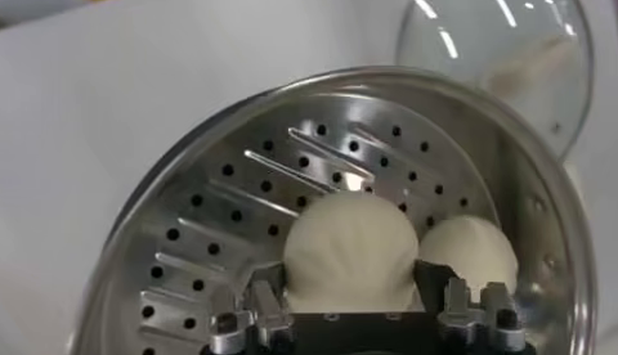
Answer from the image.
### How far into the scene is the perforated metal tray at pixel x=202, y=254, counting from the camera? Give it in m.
That's 0.251 m.

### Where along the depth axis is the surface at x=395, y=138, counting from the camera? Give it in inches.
Depth: 11.2 in.

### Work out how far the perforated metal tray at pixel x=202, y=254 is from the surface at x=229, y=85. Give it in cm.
Close to 19.5 cm.

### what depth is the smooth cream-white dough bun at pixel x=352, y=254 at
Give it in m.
It's roughly 0.226 m from the lens.

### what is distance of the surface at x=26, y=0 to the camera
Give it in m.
About 0.787 m from the camera.

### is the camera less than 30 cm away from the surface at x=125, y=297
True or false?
True.

